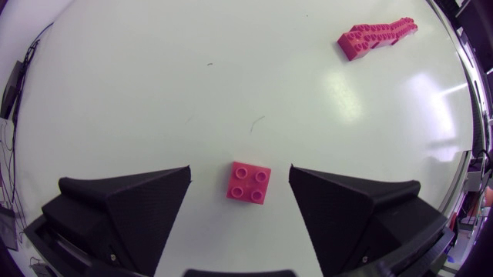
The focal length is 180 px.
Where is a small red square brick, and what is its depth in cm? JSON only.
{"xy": [249, 183], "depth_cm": 13.6}
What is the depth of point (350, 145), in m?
0.16
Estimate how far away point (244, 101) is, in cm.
16.7
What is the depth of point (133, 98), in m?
0.17
